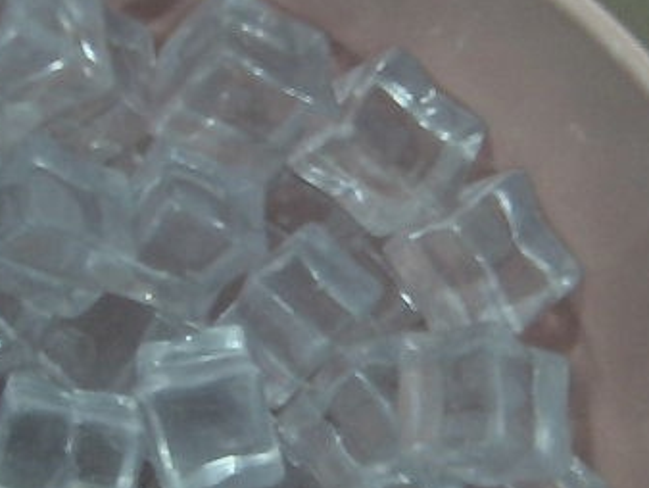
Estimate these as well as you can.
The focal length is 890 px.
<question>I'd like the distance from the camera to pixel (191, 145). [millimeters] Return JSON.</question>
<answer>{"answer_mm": 161}</answer>
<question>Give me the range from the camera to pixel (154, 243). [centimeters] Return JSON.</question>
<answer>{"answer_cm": 16.1}</answer>
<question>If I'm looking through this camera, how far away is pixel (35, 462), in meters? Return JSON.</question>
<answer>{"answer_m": 0.157}</answer>
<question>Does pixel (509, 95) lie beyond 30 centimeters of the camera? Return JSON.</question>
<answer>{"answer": false}</answer>
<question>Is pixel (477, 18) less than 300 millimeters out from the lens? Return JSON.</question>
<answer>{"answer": true}</answer>
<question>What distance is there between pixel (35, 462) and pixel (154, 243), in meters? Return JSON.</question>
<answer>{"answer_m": 0.045}</answer>
